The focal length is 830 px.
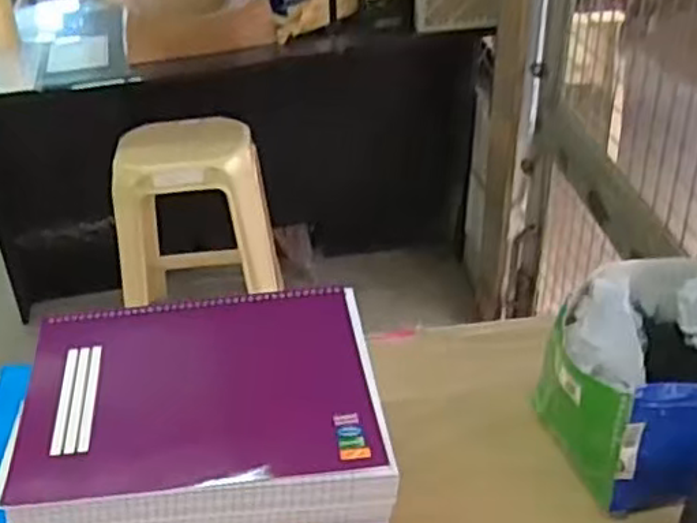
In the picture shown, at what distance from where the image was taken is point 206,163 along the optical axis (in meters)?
2.156

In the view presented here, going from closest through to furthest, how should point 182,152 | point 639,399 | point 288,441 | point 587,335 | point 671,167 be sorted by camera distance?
point 288,441 < point 639,399 < point 587,335 < point 671,167 < point 182,152

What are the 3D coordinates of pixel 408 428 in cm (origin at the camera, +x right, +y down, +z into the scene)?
(5.9, 17.0, 85.6)

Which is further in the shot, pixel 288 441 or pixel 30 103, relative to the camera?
pixel 30 103

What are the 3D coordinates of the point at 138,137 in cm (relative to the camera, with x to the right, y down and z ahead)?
(-57.9, -34.3, 224.8)

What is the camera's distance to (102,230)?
107.22 inches

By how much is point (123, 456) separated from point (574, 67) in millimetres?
1701

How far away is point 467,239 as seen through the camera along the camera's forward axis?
2.905 meters

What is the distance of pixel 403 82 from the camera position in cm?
268.7

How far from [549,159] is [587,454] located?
1.562m

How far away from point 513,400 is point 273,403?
418 millimetres

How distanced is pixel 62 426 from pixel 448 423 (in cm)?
43.7

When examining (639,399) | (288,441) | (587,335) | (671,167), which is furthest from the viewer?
(671,167)

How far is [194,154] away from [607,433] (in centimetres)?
162.8

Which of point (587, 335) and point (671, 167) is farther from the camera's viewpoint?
point (671, 167)

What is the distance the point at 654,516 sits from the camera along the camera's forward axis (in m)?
0.747

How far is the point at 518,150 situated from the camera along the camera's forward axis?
2.289m

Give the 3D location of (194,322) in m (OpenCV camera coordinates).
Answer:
(-0.127, 0.050, 0.670)

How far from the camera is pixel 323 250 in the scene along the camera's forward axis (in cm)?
292.5

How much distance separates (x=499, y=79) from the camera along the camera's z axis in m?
2.253

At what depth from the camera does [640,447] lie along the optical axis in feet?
2.417

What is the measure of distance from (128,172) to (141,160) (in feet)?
0.178

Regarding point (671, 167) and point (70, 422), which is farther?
point (671, 167)
